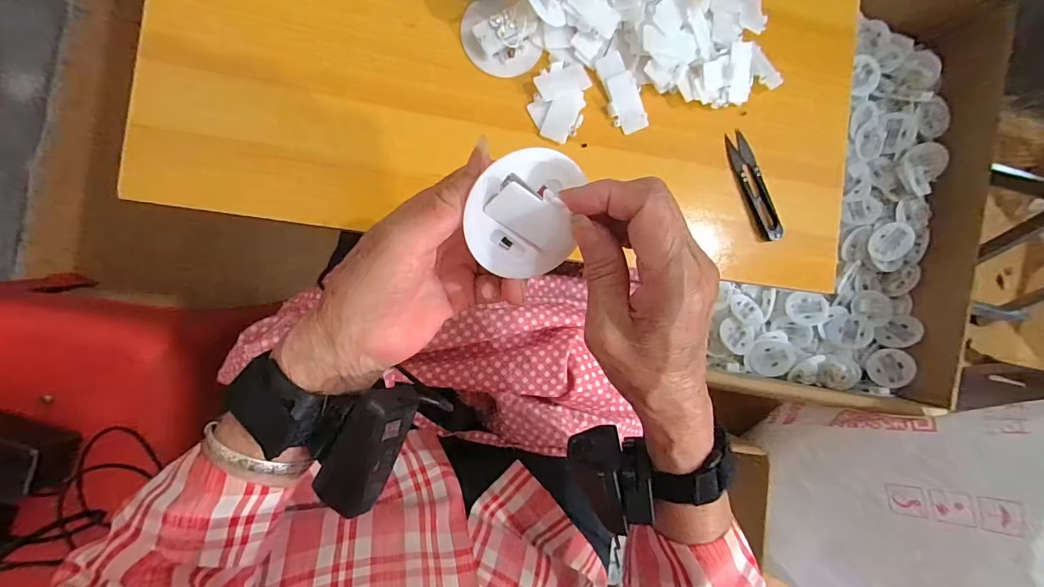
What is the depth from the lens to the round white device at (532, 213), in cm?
21.5
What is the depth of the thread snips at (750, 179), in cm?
39.9
